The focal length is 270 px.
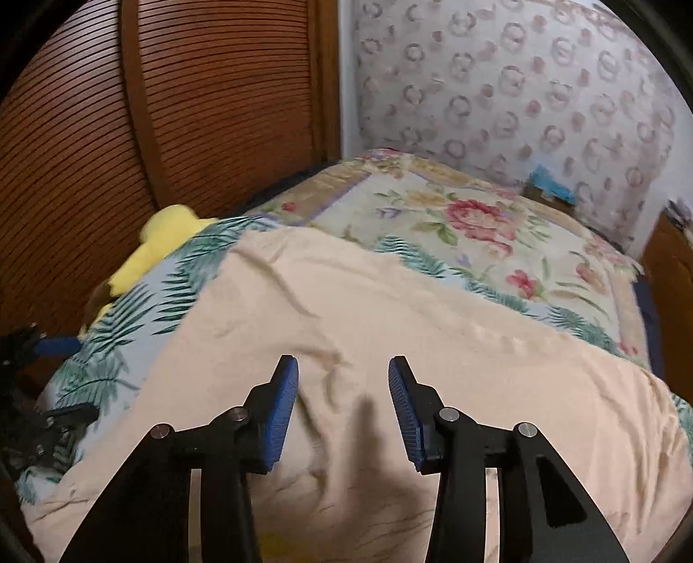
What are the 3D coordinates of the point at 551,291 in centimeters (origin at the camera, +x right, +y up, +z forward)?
(57.6, -1.9, 61.5)

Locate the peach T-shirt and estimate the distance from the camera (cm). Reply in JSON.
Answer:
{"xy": [389, 329], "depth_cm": 22.1}

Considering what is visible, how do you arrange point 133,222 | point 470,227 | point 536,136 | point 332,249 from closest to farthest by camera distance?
point 332,249
point 133,222
point 470,227
point 536,136

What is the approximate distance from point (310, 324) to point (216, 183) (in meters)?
0.750

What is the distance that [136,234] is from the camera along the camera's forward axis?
0.587 m

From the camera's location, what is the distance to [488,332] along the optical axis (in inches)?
8.39

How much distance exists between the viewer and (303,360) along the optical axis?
200mm

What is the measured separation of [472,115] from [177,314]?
1.880 meters

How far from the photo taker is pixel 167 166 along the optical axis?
0.591m

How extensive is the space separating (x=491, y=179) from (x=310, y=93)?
1305mm

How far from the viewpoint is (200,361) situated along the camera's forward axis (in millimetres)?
196

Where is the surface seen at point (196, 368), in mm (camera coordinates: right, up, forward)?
(-122, -70, 192)

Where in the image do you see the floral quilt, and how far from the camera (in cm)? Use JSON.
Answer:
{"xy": [468, 215], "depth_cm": 87.7}

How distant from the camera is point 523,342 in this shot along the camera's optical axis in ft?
0.662

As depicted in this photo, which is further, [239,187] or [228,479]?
[239,187]

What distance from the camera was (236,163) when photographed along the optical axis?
801mm

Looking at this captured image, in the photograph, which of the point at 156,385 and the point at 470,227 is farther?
the point at 470,227

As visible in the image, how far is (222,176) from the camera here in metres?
0.775

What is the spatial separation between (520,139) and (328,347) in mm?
1827
